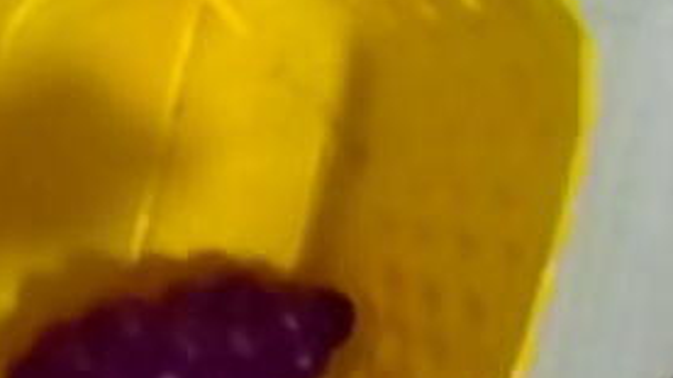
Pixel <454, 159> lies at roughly 27.4 centimeters from the camera.
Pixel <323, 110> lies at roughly 32.2 centimeters from the camera.
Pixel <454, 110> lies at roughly 27.6 centimeters from the camera.
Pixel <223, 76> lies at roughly 31.7 centimeters from the camera.
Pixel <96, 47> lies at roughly 30.9 centimeters from the camera.
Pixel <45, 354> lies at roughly 27.5 centimeters from the camera.
